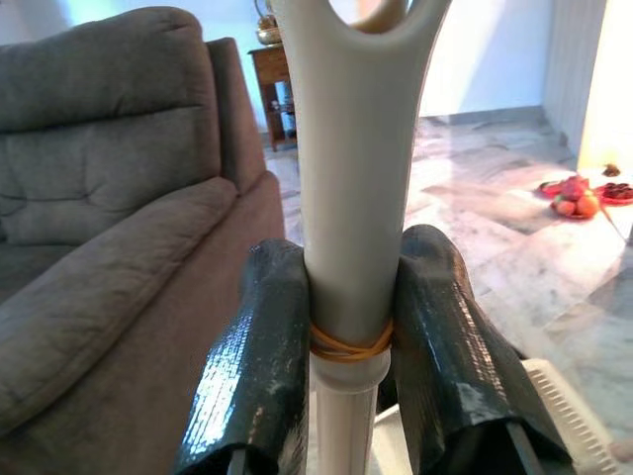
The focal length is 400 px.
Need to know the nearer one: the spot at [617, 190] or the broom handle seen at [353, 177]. The broom handle seen at [353, 177].
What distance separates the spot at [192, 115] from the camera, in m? Approx. 0.918 m.
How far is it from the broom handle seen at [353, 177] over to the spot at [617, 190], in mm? Approx. 1847 mm.
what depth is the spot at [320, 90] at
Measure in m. Approx. 0.062 m.
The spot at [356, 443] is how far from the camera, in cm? Approx. 12.3 cm.
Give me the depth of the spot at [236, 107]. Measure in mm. Approx. 1027 mm.
